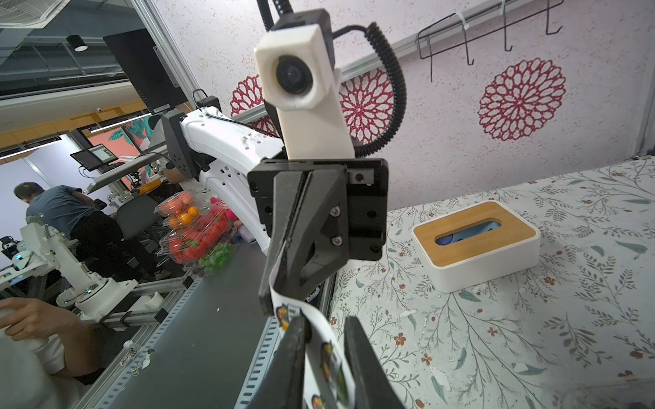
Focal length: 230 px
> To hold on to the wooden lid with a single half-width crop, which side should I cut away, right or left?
Left.
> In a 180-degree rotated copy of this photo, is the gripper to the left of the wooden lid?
No.
